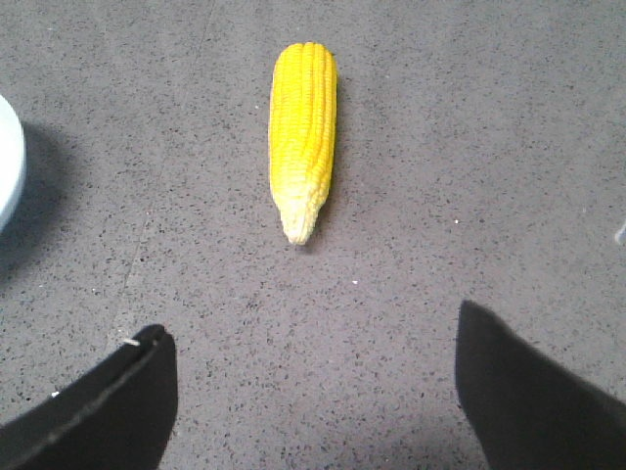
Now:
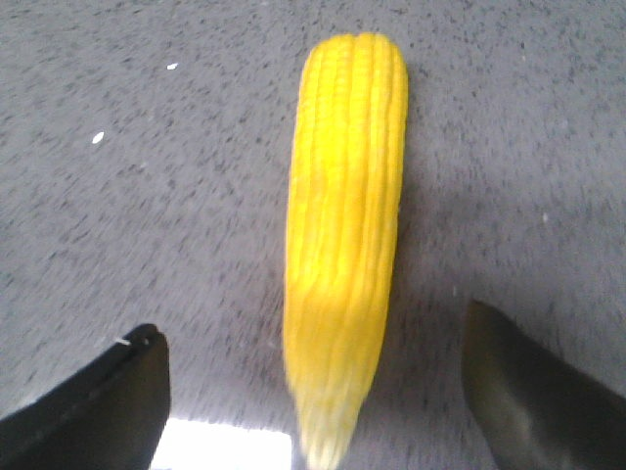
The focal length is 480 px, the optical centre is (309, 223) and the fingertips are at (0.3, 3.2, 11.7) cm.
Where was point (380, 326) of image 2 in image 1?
[328, 163]
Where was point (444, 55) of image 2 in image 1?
[360, 71]
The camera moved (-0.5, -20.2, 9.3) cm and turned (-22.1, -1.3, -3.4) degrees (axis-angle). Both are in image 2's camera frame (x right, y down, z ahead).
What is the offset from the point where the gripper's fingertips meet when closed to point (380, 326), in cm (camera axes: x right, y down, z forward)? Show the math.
Match in image 1: (328, 163)
Lens distortion: small
Without the rotation = (328, 163) rotated by (22.1, 1.3, 3.4) degrees = (352, -44)
Parallax in y = -44 - 326 = -370 px
Pixels from centre = -44 - 223 = -267 px
Depth = (focal length * move down - pixels from centre * move ahead) / parallax = (480 * (-20.2) - (-267) * 9.3) / (-370) = (-9696 - (-2483.1)) / (-370) = -7212.9 / (-370) = 19.5 cm
Right of the camera = (x - centre x) * depth / focal length = (380 - 309) * 19.5 / 480 = 2.9 cm
Down from the camera = (y - centre y) * depth / focal length = (326 - 223) * 19.5 / 480 = 4.2 cm
From the fingertips = (right, down, depth) - fingertips = (2.9, 4.2, 19.5) - (0.3, 3.2, 11.7) = (2.6, 1.0, 7.8) cm
If I closed now, would that point be between the fingertips? no
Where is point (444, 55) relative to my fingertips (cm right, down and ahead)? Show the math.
Match in image 1: (360, 71)
Lens distortion: small
Without the rotation = (360, 71) rotated by (22.1, 1.3, 3.4) degrees = (402, -171)
Parallax in y = -171 - 55 = -226 px
Pixels from centre = -171 - 223 = -394 px
Depth = (focal length * move down - pixels from centre * move ahead) / parallax = (480 * (-20.2) - (-394) * 9.3) / (-226) = (-9696 - (-3664.2)) / (-226) = -6031.8 / (-226) = 26.7 cm
Right of the camera = (x - centre x) * depth / focal length = (444 - 309) * 26.7 / 480 = 7.5 cm
Down from the camera = (y - centre y) * depth / focal length = (55 - 223) * 26.7 / 480 = -9.3 cm
From the fingertips = (right, down, depth) - fingertips = (7.5, -9.3, 26.7) - (0.3, 3.2, 11.7) = (7.2, -12.5, 15.0) cm
If I closed now, would that point be between the fingertips? no
